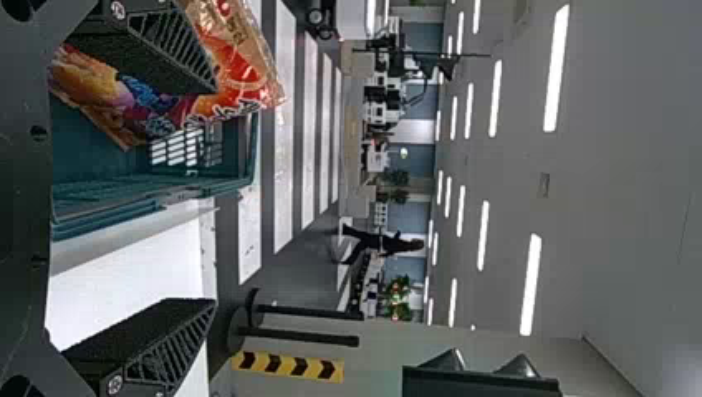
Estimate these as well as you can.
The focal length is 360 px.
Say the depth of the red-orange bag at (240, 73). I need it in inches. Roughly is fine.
14
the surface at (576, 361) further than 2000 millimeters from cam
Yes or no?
Yes.
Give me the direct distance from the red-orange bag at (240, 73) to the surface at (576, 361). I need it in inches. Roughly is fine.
123
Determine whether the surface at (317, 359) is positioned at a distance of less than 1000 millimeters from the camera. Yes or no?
No.
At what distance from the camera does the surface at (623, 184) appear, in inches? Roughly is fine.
100
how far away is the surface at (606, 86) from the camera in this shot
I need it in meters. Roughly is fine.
2.82
